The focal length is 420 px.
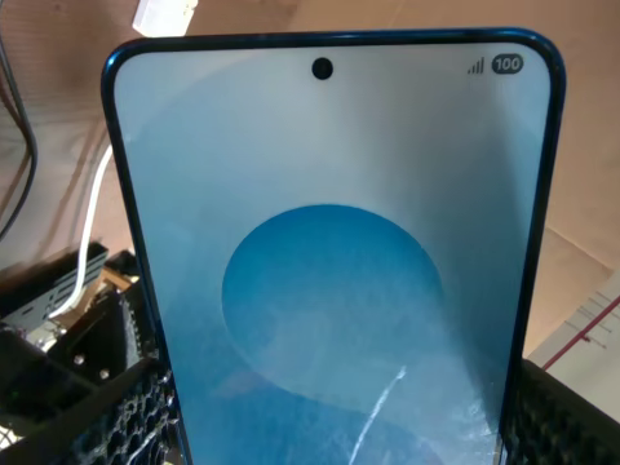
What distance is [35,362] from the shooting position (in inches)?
17.37

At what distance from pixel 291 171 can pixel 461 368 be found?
2.14 inches

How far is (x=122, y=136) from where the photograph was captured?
0.08 m

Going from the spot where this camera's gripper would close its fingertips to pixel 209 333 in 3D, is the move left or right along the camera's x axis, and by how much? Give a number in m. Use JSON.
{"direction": "left", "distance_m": 0.027}

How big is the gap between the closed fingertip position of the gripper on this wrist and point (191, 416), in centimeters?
3.4

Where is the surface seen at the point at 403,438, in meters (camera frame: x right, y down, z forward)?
(0.021, 0.047, 0.094)

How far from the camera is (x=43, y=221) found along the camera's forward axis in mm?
491

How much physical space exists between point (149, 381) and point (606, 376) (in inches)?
156.64

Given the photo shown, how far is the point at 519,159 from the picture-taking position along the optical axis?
7.0 cm

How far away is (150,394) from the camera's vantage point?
0.285ft

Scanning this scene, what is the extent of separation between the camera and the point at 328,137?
0.07 m

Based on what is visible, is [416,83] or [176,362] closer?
[416,83]

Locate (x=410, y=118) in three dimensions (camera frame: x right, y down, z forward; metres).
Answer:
(0.017, -0.019, 0.070)

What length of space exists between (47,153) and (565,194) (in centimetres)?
79.3

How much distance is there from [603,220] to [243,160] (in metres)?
0.86

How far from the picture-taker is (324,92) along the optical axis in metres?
0.07

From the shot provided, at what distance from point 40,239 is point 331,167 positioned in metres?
0.54

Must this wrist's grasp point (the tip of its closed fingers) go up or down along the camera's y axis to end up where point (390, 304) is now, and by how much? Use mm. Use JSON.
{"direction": "up", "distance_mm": 19}

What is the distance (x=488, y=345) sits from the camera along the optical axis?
0.08 m

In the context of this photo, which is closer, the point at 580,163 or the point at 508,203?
the point at 508,203

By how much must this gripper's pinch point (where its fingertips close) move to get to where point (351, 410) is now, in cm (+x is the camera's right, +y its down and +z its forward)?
(0.3, 0.6, -0.3)

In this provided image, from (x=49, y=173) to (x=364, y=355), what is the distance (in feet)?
1.53

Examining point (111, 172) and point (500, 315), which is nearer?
point (500, 315)

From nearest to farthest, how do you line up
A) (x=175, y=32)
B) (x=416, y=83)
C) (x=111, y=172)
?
(x=416, y=83)
(x=175, y=32)
(x=111, y=172)

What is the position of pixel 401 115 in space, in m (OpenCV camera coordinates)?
(0.015, -0.020, 0.070)

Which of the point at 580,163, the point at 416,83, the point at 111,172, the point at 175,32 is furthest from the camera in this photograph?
the point at 580,163

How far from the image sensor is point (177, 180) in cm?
7.9
